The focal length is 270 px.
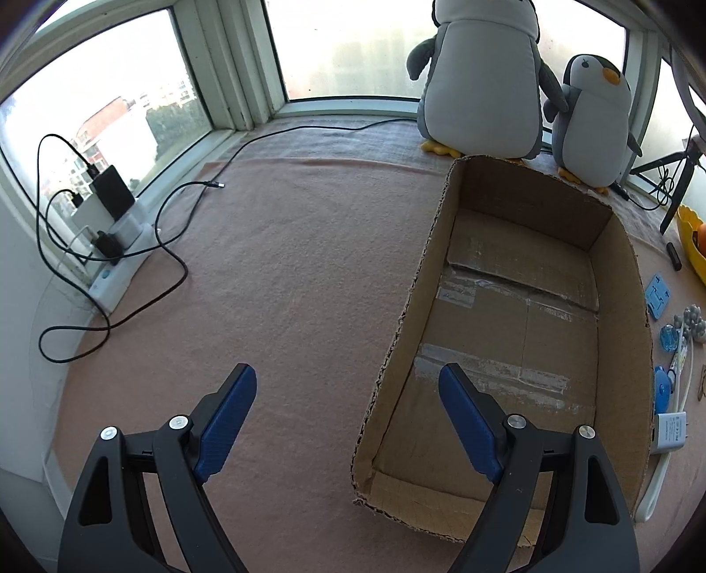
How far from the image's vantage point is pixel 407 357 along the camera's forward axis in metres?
0.155

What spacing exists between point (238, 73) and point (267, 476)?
0.588 metres

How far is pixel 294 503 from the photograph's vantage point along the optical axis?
133mm

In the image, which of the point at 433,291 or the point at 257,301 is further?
the point at 257,301

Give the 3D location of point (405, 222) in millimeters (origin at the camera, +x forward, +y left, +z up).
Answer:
(248, -55, 68)

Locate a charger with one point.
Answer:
[670, 432]

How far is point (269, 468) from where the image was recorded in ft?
0.483

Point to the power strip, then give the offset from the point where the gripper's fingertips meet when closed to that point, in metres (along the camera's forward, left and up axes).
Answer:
[112,280], offset (0.103, 0.277, 0.051)

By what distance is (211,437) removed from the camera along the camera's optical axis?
0.225 feet

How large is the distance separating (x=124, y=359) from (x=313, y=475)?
218mm

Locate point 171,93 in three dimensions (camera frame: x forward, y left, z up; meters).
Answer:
(0.300, 0.306, 0.349)

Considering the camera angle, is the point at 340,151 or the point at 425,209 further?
the point at 340,151

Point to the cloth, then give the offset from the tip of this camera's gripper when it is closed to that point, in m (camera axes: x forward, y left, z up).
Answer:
(287, 273), offset (0.101, 0.052, 0.053)

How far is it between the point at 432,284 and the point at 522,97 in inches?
11.10

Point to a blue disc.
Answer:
[662,388]

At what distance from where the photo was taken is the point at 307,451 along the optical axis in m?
0.153

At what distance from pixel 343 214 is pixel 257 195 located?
121 mm

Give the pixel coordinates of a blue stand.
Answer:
(658, 296)

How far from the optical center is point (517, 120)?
0.784 ft

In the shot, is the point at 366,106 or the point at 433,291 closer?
the point at 433,291

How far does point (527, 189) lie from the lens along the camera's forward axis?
0.198m

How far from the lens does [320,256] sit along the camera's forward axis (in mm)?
238

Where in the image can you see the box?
(622, 335)
